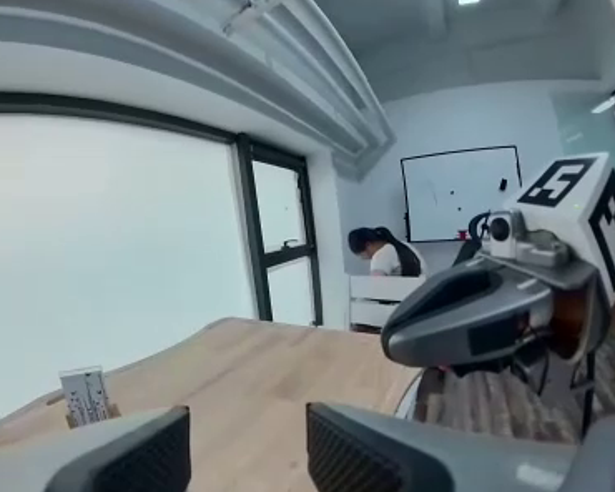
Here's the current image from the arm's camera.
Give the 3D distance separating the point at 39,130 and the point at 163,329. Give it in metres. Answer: 1.06 m
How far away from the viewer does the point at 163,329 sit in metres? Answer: 1.04 m
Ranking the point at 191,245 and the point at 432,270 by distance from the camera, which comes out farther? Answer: The point at 432,270
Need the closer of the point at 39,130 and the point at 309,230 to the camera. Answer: The point at 39,130
